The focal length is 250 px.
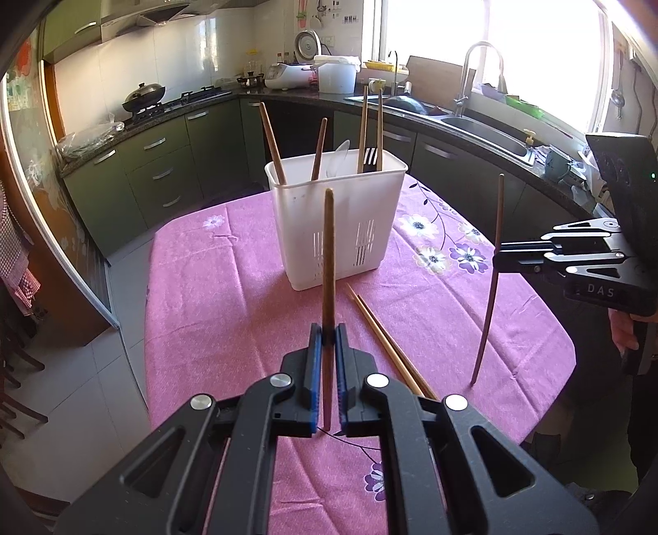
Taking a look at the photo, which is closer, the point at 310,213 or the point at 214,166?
the point at 310,213

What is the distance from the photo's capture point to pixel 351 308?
31.4cm

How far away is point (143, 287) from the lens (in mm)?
1206

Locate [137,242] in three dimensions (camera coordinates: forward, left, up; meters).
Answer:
(1.409, 1.331, 0.194)

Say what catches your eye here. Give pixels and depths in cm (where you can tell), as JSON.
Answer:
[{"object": "white utensil basket", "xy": [302, 230], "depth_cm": 25.3}, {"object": "pink floral tablecloth", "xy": [230, 288], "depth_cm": 33.1}, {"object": "dark wooden chopstick", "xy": [328, 264]}]

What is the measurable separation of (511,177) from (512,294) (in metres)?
0.470

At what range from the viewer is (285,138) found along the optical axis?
1278 millimetres

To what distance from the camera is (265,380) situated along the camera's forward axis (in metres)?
0.078

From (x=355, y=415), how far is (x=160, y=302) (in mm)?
348

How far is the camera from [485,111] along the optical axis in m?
0.882

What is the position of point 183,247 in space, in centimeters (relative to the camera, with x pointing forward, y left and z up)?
(38.8, 24.8, 3.9)

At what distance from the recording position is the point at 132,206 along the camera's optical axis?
1250 millimetres

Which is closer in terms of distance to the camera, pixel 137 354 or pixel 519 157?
pixel 519 157

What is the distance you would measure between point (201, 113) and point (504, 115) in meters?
1.722

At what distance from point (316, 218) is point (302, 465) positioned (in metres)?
0.245

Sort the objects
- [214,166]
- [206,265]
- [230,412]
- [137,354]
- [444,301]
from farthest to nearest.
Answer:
[214,166] > [137,354] > [206,265] > [444,301] > [230,412]

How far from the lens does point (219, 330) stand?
28.6 centimetres

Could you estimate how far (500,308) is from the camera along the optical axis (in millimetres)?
310
